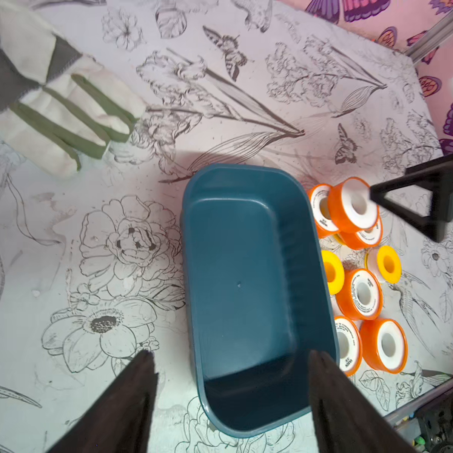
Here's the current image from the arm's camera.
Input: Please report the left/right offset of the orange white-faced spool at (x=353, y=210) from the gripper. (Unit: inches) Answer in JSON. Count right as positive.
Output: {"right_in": 6.2}
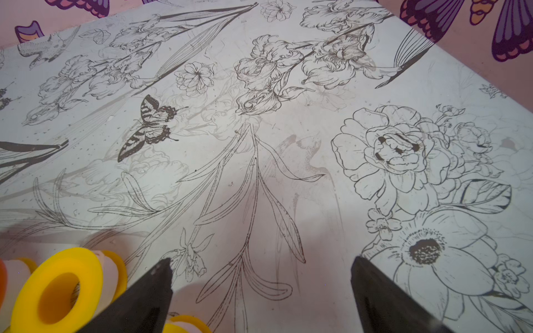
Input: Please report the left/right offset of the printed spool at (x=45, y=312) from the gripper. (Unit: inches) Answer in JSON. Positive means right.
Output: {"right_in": -5.8}
